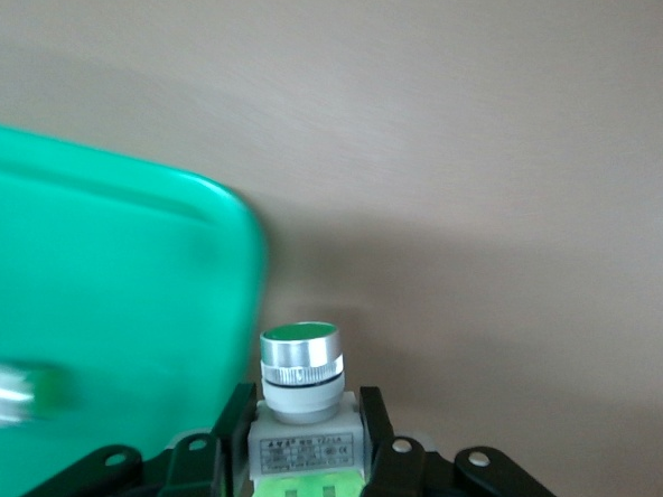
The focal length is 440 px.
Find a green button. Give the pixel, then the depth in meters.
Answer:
[300, 368], 0.133 meters

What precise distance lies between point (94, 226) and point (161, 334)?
6.5 centimetres

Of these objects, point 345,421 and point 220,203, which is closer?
point 345,421

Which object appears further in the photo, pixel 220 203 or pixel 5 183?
pixel 5 183

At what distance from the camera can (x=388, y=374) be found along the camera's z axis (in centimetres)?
23.1

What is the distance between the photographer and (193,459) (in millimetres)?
110

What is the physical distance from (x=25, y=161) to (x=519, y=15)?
0.239 m

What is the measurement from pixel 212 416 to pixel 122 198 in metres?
0.122

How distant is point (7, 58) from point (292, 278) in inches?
6.95

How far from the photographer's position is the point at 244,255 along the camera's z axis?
0.657 ft

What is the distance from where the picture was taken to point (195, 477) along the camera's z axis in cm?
9.9

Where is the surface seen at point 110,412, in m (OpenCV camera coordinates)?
(-0.121, 0.089, 0.236)

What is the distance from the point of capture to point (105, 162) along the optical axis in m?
0.192

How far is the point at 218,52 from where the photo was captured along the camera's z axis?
0.209 meters

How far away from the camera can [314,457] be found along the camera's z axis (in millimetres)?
134

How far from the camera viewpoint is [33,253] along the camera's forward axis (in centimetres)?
22.5

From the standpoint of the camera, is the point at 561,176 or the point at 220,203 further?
the point at 561,176

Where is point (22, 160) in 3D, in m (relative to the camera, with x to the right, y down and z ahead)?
(-0.139, -0.040, 0.194)
